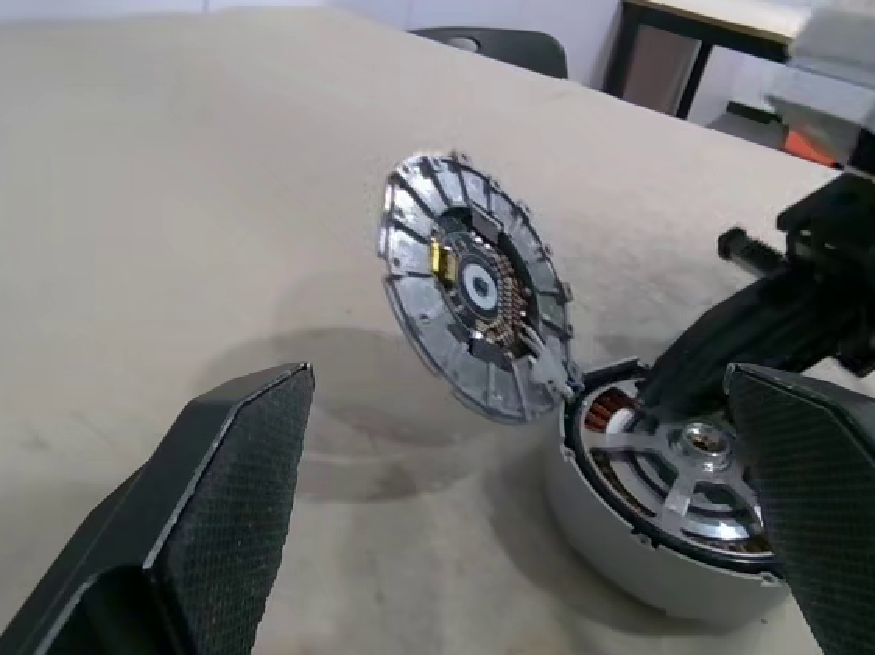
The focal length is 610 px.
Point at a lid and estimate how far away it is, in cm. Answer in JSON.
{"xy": [478, 297], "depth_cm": 17.3}
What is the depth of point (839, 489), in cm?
7.3
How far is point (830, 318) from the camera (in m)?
0.19
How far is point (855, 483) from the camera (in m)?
0.07
